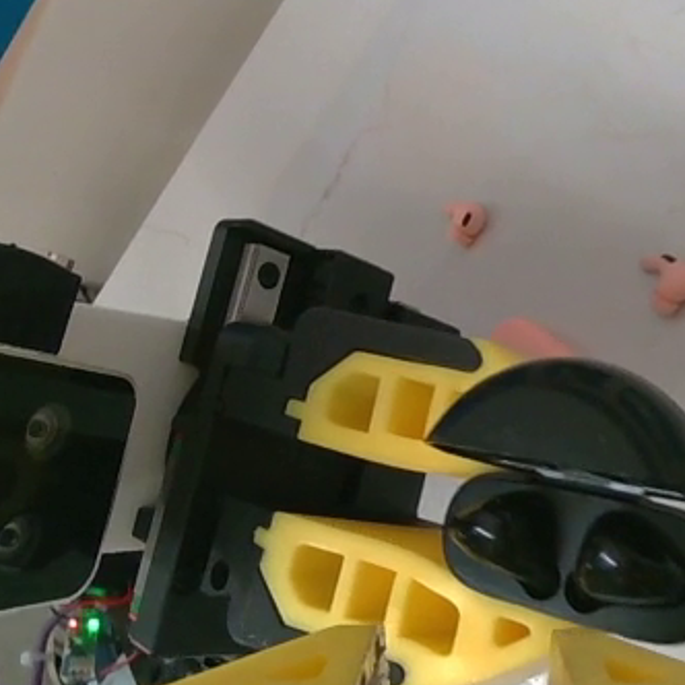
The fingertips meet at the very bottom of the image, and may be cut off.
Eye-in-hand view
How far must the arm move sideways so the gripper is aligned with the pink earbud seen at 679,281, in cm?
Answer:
8.4 centimeters right
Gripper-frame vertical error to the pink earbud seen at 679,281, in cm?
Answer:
3.7 centimeters down
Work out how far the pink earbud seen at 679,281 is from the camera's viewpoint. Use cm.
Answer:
31.3 centimeters
